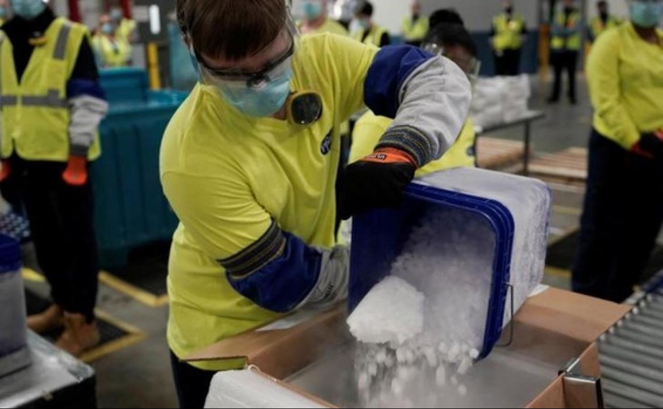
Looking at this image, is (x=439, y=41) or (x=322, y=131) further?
(x=439, y=41)

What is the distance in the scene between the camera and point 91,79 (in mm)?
2801

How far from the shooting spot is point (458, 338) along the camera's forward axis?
0.95 metres

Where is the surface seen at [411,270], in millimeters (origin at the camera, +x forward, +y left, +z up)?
(1063, -125, -103)

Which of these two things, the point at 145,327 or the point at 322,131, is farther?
the point at 145,327

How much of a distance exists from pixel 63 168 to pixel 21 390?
4.32 feet

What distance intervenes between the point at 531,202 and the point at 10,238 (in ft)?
4.49

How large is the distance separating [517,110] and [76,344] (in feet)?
12.2

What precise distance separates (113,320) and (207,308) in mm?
2295

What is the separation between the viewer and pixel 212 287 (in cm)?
131

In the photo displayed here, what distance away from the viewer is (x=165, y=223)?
4.15 metres

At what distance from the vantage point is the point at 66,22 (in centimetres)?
278

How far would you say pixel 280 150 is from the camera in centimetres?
117

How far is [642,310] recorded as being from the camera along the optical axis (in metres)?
1.83

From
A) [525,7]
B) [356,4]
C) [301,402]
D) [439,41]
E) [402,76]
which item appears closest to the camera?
[301,402]

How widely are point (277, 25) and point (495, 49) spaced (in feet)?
37.1

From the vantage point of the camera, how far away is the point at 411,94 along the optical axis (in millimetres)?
1111

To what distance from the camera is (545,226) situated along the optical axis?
1103 mm

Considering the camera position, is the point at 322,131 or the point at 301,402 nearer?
the point at 301,402

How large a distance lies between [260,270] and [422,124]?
36 cm

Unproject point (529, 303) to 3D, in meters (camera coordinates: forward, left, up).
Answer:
(1.13, -0.33, -0.16)

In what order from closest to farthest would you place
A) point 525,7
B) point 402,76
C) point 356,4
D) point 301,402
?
1. point 301,402
2. point 402,76
3. point 356,4
4. point 525,7

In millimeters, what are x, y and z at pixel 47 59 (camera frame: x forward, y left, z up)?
(2689, 1113, 568)
